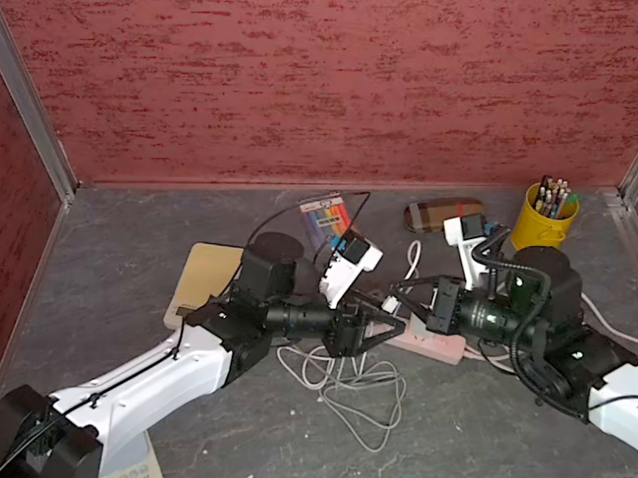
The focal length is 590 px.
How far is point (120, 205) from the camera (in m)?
1.201
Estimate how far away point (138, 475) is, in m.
0.841
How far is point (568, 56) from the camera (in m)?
1.025
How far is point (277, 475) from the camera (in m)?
0.867
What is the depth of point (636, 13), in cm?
96.2
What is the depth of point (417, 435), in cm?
90.3
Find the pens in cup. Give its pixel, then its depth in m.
(554, 197), 0.995 m
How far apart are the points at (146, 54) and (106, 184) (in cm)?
36.7
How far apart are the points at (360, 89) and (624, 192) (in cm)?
63.1
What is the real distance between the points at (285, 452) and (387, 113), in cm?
63.4
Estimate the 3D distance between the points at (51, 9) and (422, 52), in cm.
61.7
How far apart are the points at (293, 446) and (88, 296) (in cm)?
46.5
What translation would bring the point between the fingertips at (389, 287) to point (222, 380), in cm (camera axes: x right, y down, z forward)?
-19.1, 8.7, -14.0
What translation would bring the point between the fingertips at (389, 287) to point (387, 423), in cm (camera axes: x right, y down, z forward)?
1.3, 22.0, 14.2
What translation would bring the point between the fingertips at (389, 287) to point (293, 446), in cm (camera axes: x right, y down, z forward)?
-13.1, 25.3, 13.7
